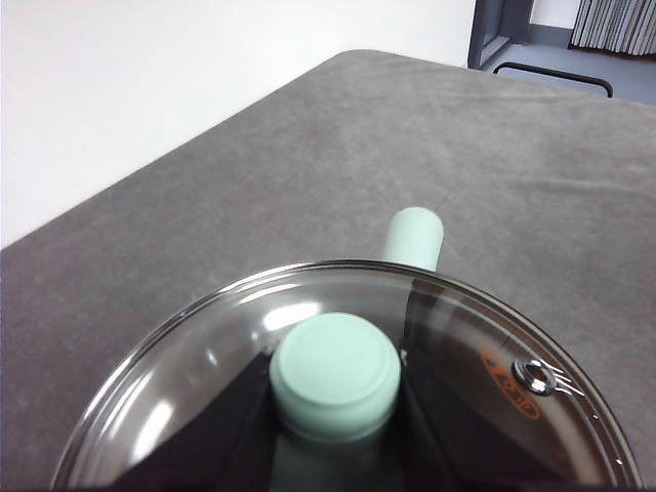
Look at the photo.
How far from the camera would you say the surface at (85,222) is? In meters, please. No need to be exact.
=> 0.46 m
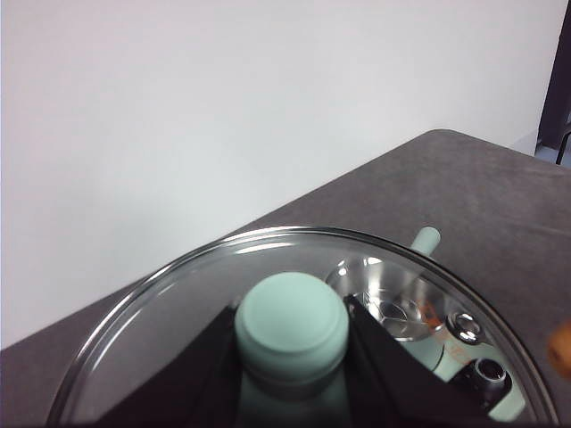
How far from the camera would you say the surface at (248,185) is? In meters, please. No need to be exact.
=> 0.83 m
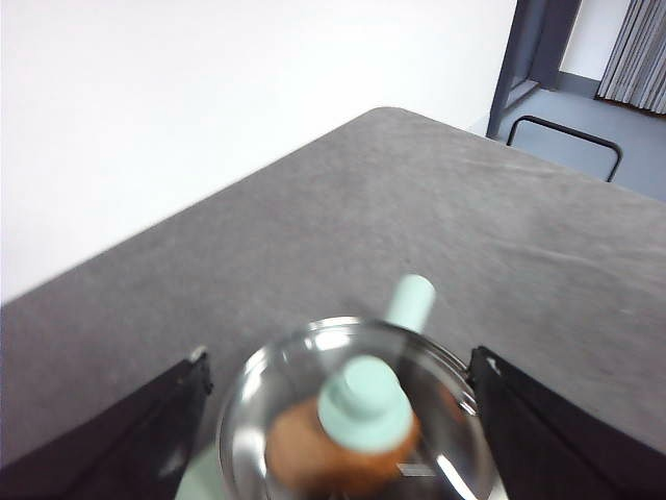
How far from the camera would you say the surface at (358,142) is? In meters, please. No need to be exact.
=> 0.82 m
